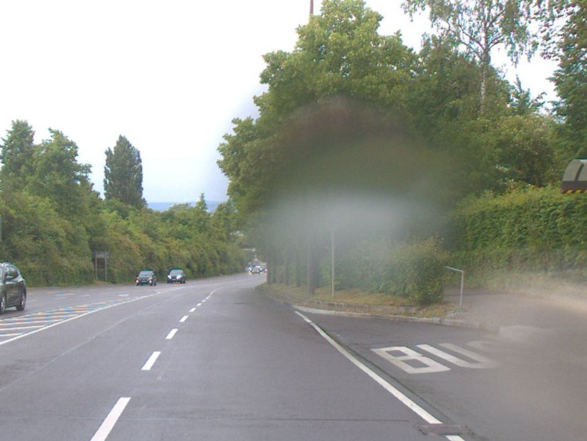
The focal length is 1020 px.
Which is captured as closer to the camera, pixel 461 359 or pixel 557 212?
pixel 461 359

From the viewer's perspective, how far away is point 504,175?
3996 centimetres

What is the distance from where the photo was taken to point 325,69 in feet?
117

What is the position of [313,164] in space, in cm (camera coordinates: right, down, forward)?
(67, -183, 3530)

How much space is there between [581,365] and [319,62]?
2407cm

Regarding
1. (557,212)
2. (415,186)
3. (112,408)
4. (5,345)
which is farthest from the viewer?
(415,186)

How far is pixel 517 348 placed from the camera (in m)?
16.5

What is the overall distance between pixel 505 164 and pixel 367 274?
1074cm

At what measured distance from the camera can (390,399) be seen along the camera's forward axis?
11.5 meters

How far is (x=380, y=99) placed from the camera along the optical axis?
33866mm

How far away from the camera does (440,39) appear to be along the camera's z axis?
43.5 metres

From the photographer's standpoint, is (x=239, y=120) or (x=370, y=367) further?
(x=239, y=120)

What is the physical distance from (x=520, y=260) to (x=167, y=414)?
19.5 meters

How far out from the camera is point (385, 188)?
3486 cm

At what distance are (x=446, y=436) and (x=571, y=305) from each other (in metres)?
14.5

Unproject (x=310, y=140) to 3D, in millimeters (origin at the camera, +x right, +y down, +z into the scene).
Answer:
(576, -2625, 35256)

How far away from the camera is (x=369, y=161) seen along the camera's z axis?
1388 inches

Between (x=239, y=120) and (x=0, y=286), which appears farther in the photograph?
(x=239, y=120)

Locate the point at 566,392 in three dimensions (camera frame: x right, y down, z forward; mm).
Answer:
(3047, 1830, 11482)

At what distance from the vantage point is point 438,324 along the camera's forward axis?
2245 cm

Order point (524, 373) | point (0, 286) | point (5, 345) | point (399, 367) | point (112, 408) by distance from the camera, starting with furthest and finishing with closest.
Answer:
point (0, 286) > point (5, 345) > point (399, 367) > point (524, 373) > point (112, 408)

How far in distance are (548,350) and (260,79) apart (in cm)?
2103

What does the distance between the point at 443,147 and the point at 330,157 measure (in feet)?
20.7
